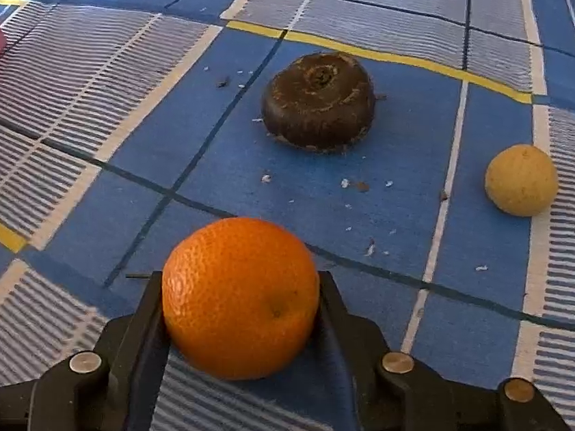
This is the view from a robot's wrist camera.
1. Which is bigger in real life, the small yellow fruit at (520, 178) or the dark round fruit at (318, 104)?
The dark round fruit.
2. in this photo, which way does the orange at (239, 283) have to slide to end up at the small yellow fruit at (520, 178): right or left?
Right.
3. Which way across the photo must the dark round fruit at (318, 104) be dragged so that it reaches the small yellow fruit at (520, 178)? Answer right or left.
Right.
